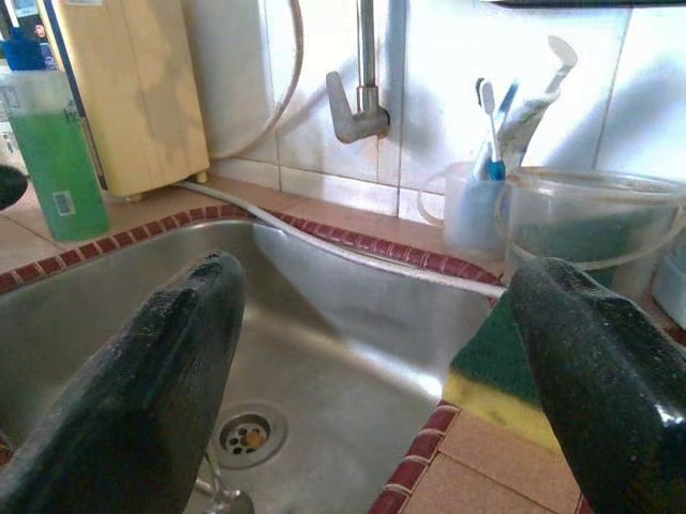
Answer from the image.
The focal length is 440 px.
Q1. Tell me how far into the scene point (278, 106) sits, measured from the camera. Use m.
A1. The range from the camera to point (278, 106) is 0.525 m.

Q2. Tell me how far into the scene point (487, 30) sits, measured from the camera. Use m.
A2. The range from the camera to point (487, 30) is 0.386 m.

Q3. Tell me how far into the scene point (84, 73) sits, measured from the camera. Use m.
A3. The range from the camera to point (84, 73) is 0.474 m.

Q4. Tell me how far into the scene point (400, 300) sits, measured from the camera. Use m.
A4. The range from the camera to point (400, 300) is 0.437 m.

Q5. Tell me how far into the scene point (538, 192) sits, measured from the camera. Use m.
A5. The range from the camera to point (538, 192) is 0.303 m.

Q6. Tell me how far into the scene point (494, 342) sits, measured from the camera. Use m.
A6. The range from the camera to point (494, 342) is 0.261 m.

